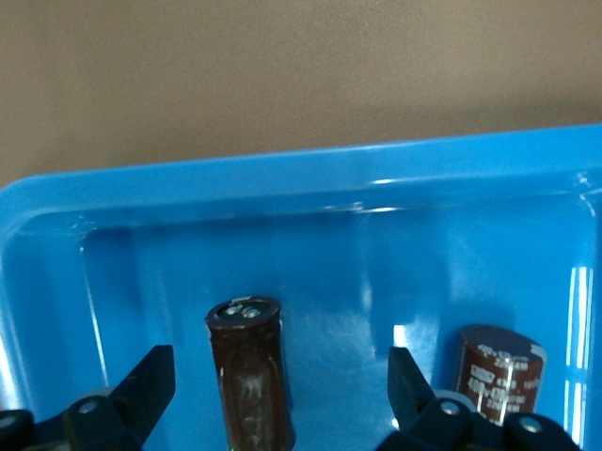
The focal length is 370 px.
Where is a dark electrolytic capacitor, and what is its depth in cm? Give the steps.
Location: (243, 324)
Opposite edges: (219, 379), (283, 372)
Apparent size = √((283 - 219)² + (379 - 372)²) = 64 px
Real size ≈ 2.5 cm
Depth = focal length × real size / apparent size = 370 × 2.5 / 64 = 14.5 cm
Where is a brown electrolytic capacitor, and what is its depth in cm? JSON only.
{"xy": [502, 362], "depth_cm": 12.7}
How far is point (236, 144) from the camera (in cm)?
15.0
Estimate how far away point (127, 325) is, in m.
0.166
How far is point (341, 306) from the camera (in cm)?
15.6
